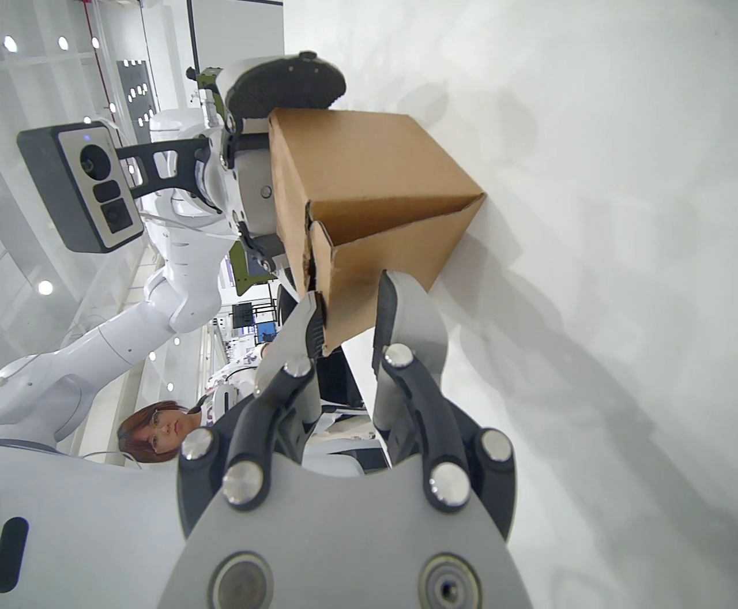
the carton at pixel 369,173 depth from viewpoint ... 11 cm
estimated depth of the point at 435,361 ... 9 cm
the carton at pixel 369,173–the point at 472,62 distance ... 7 cm
camera depth of the point at 618,507 ... 8 cm
the point at 517,529/the point at 552,232 farther from lens ... the point at 517,529
the point at 137,27 vs the point at 472,62 depth delta ... 402 cm
